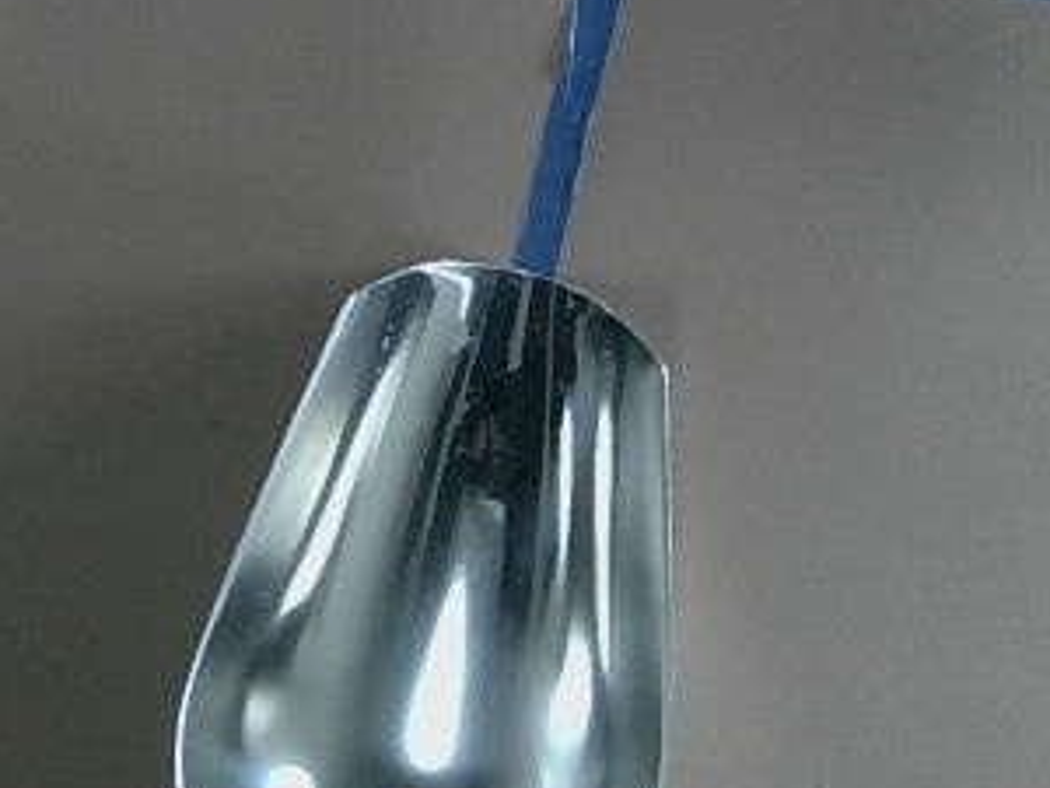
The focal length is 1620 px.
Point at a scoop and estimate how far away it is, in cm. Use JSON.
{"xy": [418, 737], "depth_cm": 33.1}
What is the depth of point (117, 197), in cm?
36.3
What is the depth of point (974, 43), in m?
0.361
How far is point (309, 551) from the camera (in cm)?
33.4
